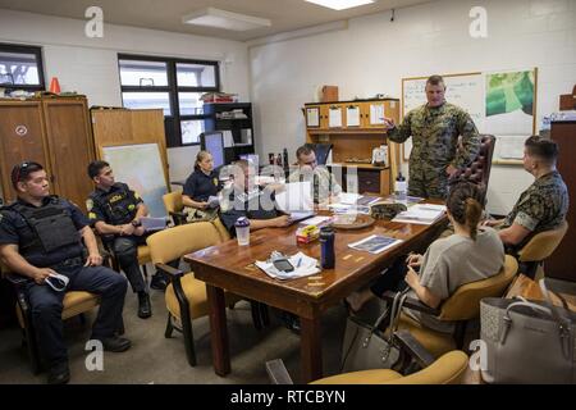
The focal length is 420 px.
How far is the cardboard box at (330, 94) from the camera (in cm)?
598.0
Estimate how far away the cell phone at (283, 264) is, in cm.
206.8
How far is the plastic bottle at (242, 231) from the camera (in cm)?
248.8
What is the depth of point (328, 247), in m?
2.03
